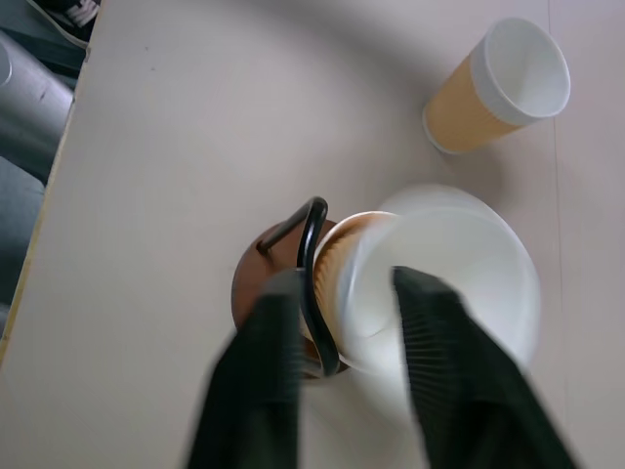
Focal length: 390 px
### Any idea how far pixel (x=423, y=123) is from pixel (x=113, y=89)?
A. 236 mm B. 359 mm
A.

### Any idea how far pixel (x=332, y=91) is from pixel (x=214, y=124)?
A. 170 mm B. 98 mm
B.

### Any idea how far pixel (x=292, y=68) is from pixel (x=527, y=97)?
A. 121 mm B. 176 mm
B.

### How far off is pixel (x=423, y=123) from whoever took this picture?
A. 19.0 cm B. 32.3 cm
B.

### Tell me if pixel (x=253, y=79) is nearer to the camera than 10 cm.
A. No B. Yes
A.

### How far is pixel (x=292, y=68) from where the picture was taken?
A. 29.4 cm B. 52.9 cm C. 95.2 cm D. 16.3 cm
A.

